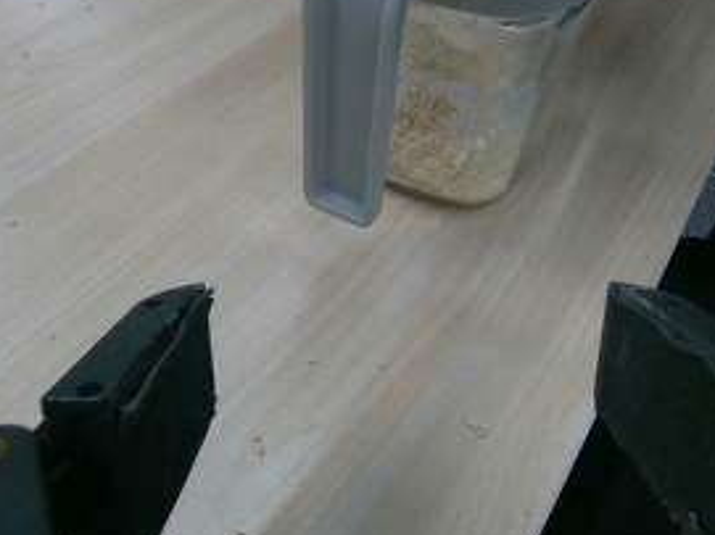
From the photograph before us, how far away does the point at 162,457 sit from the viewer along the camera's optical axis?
0.252 feet

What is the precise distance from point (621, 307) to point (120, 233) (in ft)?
0.492

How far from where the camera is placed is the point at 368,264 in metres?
0.178

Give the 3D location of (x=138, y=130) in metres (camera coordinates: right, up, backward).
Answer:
(-0.082, 0.051, -0.214)

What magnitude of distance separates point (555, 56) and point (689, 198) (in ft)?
0.272

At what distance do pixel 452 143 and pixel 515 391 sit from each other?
75 mm

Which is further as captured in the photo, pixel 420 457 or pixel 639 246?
pixel 639 246

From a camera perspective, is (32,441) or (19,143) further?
(19,143)

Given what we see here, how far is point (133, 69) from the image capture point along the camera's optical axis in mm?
237

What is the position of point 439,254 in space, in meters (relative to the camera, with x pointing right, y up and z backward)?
(0.026, 0.004, -0.181)

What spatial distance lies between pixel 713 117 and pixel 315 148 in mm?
178

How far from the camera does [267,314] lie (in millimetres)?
165

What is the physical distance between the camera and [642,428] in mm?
86

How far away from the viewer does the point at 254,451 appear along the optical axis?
5.49 inches

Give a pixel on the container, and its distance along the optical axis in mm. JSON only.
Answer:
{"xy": [470, 119], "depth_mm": 165}

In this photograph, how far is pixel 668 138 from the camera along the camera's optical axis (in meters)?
0.221

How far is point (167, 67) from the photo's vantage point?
0.239 metres
